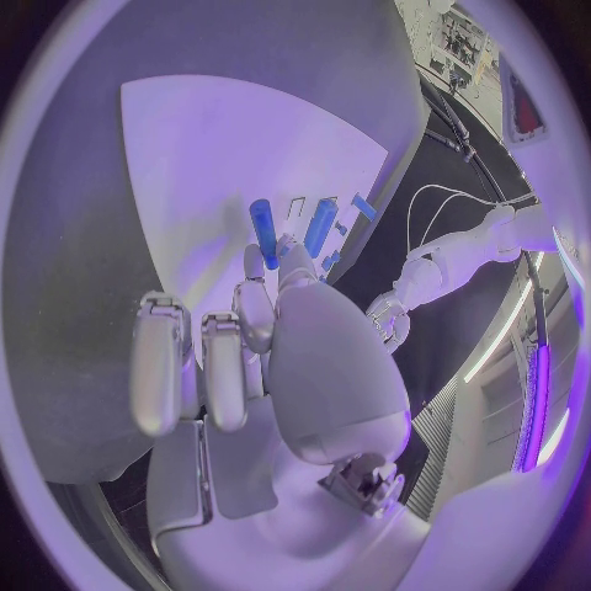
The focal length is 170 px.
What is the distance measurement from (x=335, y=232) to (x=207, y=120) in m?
0.259

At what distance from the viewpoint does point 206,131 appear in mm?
64

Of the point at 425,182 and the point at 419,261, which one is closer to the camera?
the point at 419,261

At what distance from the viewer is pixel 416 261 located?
31.8cm

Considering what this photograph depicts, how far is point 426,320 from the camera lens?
0.797m

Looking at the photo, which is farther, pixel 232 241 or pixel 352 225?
pixel 352 225

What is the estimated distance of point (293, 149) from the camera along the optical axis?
0.374 feet

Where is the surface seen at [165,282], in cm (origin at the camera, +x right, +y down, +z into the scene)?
(-8.9, -0.7, 10.1)

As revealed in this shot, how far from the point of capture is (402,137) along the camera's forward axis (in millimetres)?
262

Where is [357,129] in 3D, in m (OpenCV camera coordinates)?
(0.081, -0.157, 0.151)

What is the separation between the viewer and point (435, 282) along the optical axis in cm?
29.1

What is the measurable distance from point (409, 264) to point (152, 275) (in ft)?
1.490

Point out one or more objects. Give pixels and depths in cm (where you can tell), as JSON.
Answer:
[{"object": "peg", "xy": [265, 233]}, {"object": "board", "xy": [209, 148], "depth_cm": 7.2}]

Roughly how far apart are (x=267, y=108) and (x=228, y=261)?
4.01 inches

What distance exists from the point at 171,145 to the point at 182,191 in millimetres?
23

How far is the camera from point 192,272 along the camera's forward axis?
11.7 cm

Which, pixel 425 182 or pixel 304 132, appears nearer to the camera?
pixel 304 132

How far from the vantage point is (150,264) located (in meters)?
0.088
